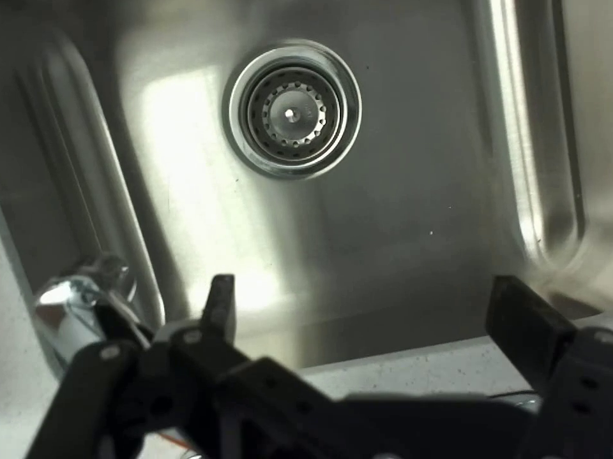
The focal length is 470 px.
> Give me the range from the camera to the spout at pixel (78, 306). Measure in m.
Estimated at 0.137 metres.
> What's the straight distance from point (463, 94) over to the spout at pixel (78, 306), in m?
They're about 0.357 metres apart.
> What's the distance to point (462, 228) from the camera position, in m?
The depth is 0.425 metres.
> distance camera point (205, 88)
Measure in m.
0.403 metres, roughly.
